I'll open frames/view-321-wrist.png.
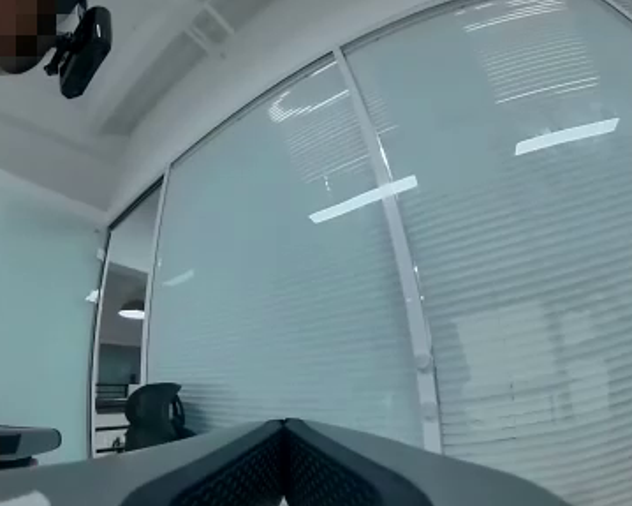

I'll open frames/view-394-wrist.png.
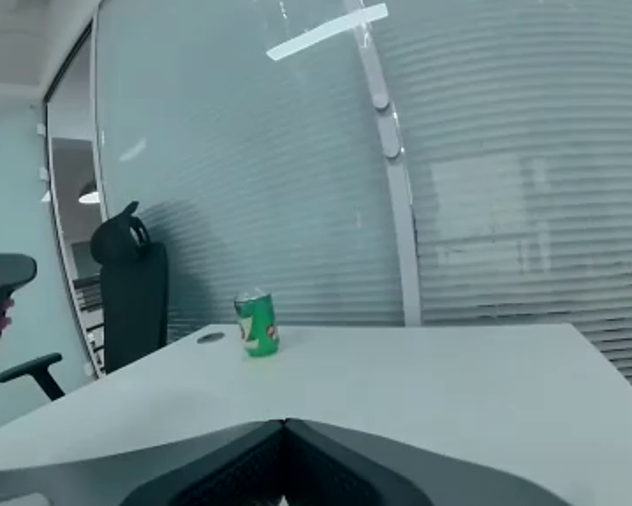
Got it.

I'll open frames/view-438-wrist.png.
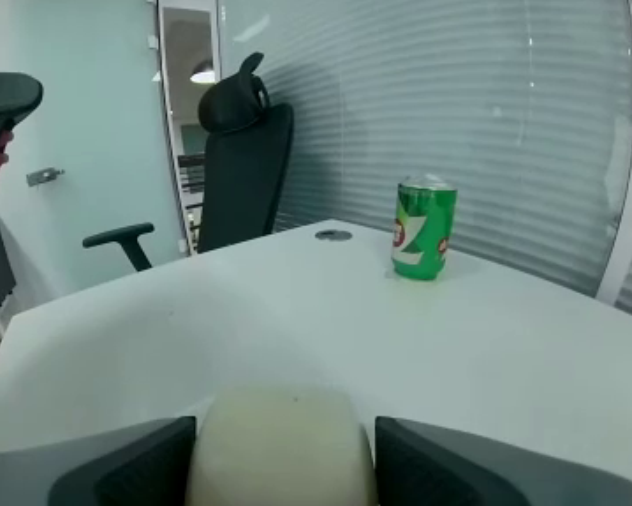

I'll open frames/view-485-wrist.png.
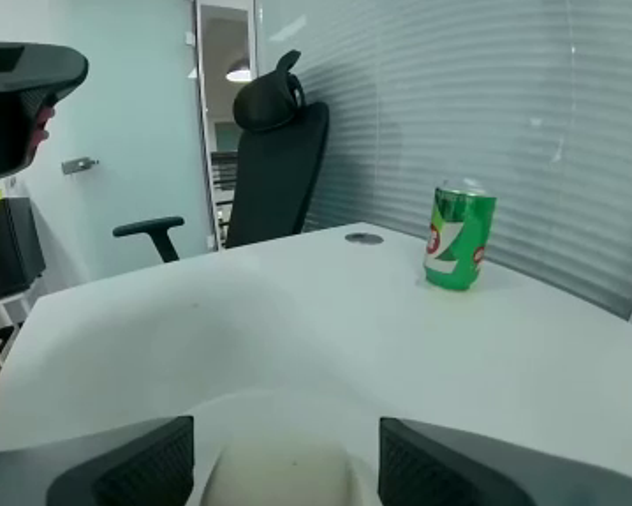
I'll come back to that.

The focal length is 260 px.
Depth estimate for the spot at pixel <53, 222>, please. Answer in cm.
Around 122.4 cm.
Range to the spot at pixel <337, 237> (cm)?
Depth: 48.1 cm.
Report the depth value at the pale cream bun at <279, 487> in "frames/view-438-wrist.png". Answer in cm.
It's roughly 5.3 cm from the lens.
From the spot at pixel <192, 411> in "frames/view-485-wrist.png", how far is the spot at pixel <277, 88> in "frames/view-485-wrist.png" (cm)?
approx 66.1 cm
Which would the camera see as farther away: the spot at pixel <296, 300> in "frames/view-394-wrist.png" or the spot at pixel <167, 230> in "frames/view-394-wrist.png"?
The spot at pixel <167, 230> in "frames/view-394-wrist.png" is deeper.
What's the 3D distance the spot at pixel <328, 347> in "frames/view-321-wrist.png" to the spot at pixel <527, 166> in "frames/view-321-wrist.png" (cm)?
I'd say 64.0 cm.
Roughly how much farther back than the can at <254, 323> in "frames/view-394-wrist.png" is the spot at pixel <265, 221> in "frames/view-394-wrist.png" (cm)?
23.3 cm more distance.
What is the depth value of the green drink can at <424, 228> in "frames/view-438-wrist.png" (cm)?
The depth is 28.2 cm.
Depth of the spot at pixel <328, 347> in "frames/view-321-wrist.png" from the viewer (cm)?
About 62.4 cm from the camera.
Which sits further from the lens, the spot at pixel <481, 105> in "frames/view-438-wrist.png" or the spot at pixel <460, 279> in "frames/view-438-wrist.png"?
The spot at pixel <481, 105> in "frames/view-438-wrist.png" is further.
